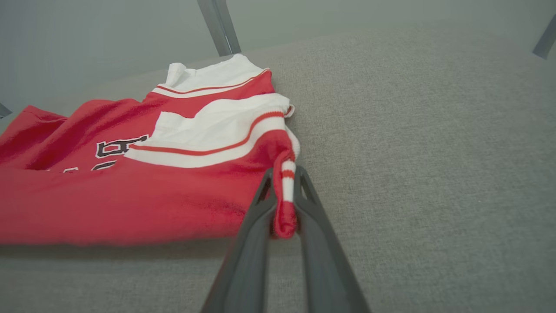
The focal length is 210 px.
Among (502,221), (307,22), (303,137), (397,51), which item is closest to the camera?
(502,221)

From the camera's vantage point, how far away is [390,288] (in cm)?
11.7

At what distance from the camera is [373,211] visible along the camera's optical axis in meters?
0.142

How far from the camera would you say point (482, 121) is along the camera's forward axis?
0.173m

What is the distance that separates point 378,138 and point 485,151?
0.247ft

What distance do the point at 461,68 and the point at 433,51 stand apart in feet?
0.150

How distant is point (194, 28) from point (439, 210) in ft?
2.242

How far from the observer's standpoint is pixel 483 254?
0.119m

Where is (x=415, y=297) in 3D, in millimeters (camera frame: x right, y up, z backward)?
(75, -77, -113)

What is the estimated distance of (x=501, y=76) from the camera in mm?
205

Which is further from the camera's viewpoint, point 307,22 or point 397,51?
point 307,22

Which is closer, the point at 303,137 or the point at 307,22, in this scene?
the point at 303,137

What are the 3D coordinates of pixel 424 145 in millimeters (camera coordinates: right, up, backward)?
(114, 8, -167)

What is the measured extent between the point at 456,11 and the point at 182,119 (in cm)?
69.8

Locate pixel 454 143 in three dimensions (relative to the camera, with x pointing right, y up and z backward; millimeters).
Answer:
(137, 9, -163)

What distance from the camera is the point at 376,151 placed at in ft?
0.557

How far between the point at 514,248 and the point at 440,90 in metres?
0.147

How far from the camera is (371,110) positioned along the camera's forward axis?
20.1 cm

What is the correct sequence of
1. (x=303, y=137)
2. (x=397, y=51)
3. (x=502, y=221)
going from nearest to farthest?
(x=502, y=221)
(x=303, y=137)
(x=397, y=51)

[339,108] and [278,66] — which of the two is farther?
[278,66]

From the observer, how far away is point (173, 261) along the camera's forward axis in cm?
14.7

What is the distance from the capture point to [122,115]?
0.758 feet

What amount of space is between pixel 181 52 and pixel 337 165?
657 millimetres
